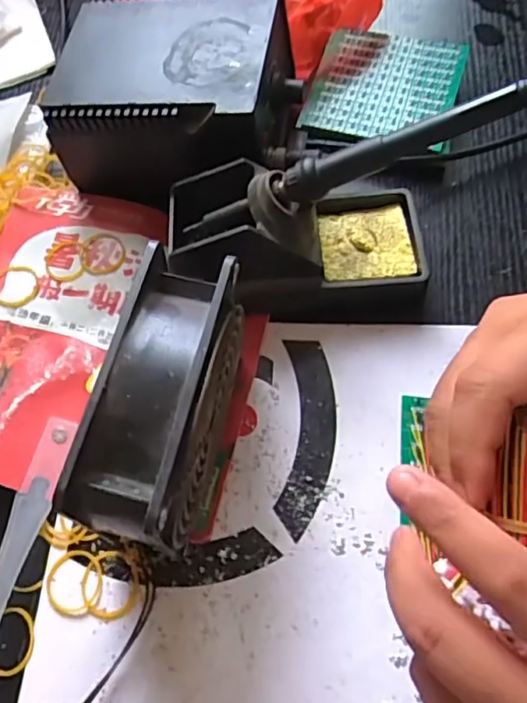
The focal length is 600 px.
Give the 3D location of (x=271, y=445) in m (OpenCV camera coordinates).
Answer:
(0.004, 0.052, 0.345)

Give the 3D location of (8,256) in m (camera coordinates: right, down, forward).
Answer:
(-0.175, -0.066, 0.398)

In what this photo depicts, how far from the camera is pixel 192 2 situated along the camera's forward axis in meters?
0.38

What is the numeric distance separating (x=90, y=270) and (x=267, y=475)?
17.6cm

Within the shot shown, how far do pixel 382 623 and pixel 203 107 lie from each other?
0.29 m

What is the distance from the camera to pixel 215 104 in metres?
0.33

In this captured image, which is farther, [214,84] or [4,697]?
[214,84]

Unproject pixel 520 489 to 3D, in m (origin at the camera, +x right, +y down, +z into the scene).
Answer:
(0.091, 0.048, 0.224)

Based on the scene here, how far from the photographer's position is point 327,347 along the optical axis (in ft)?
1.21

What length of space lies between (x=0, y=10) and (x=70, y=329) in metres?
0.33

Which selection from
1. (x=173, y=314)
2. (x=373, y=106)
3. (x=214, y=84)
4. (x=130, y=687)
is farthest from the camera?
(x=373, y=106)

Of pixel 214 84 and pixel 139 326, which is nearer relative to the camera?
pixel 139 326

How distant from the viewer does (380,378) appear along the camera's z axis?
1.176 ft

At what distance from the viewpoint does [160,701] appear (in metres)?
0.30

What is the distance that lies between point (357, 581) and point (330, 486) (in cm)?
4.8

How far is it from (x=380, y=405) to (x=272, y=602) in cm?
12.1

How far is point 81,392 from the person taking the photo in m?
0.36

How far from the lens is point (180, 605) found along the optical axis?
1.033 feet

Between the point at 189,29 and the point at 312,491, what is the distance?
0.29 m

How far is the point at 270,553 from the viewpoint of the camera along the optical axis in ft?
1.06

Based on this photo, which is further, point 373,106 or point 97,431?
point 373,106

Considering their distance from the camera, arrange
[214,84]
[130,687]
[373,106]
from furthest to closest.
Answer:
[373,106] → [214,84] → [130,687]

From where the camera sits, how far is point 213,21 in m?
0.36
